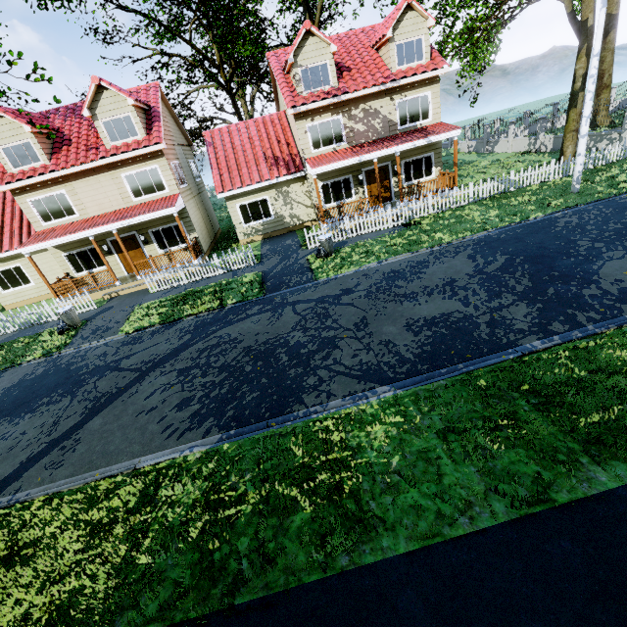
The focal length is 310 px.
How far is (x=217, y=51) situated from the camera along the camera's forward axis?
96.9 feet

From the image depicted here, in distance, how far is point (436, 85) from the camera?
1683 centimetres

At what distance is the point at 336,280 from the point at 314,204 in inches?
323

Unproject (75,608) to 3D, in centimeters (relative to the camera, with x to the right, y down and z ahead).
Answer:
(-330, 410, 436)

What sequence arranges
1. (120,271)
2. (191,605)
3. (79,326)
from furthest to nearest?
(120,271) → (79,326) → (191,605)

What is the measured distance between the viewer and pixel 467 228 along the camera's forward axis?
13.5m

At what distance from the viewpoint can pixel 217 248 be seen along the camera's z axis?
21031mm

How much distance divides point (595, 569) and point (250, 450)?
201 inches

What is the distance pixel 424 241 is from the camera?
1344 centimetres

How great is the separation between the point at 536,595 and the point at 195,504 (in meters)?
4.85

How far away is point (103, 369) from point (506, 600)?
11530 millimetres

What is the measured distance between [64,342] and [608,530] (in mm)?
17000

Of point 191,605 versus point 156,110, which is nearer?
point 191,605

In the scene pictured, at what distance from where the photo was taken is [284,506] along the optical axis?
194 inches

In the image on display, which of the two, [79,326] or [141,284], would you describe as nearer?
[79,326]

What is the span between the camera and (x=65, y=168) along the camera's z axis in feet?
51.2

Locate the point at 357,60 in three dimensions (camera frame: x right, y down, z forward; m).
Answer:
(2.35, -13.67, 16.92)

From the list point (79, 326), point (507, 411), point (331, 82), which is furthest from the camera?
point (331, 82)

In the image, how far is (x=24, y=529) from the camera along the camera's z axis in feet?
18.8

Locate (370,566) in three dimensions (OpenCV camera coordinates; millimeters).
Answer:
(726, 3206, 3969)

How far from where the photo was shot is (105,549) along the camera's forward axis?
197 inches

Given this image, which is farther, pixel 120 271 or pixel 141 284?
pixel 120 271

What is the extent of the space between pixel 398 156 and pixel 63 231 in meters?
17.7
